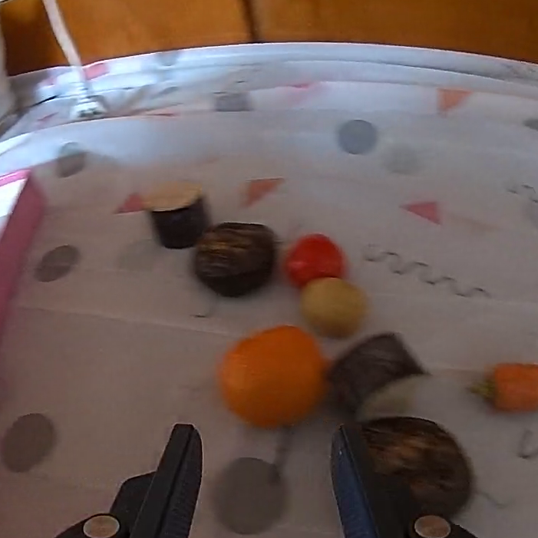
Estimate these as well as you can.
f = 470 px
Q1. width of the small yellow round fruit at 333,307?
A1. 0.029 m

